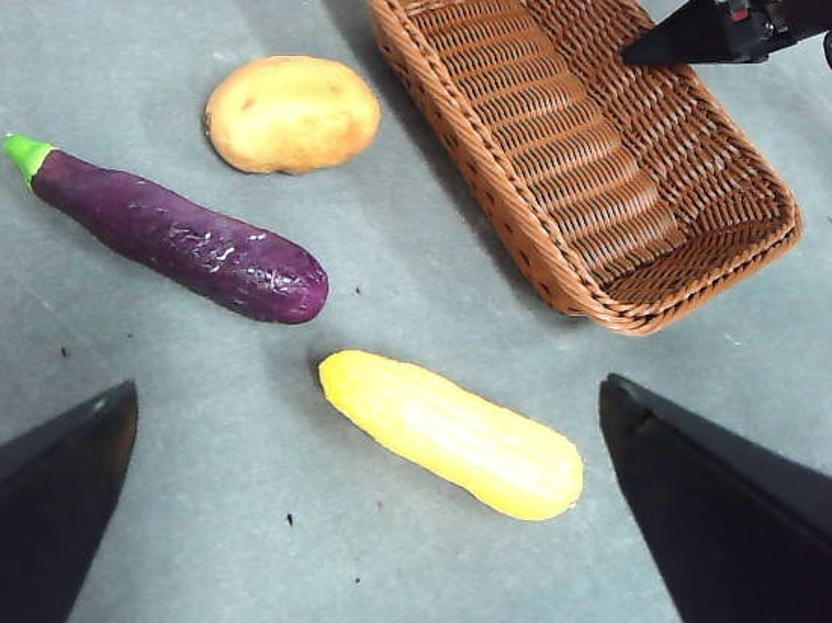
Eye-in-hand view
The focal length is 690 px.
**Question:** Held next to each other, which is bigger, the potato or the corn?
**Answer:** The corn.

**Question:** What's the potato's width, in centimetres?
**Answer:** 6.4 centimeters.

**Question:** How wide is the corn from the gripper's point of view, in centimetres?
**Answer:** 4.0 centimeters.

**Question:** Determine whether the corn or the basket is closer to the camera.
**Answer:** The corn.

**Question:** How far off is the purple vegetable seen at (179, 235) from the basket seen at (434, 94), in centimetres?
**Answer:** 16.3 centimeters.

